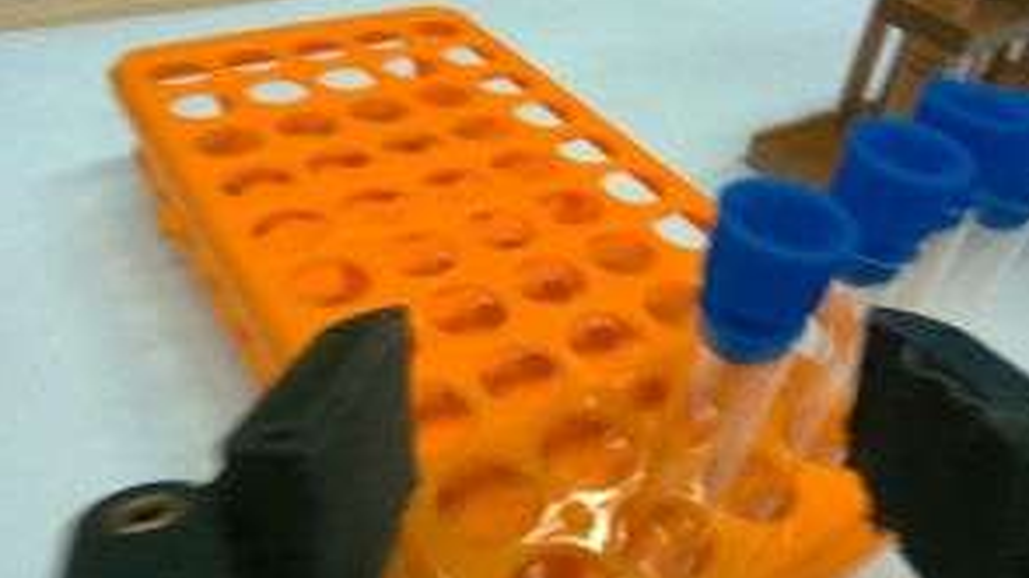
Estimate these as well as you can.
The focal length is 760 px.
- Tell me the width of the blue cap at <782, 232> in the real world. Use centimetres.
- Looks like 1.4 cm.
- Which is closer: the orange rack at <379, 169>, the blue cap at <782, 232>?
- The blue cap is the nearer one.
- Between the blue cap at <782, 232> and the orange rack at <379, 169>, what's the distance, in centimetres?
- It comes to 14.2 cm.
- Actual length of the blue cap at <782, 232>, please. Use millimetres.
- About 22 mm, I think.
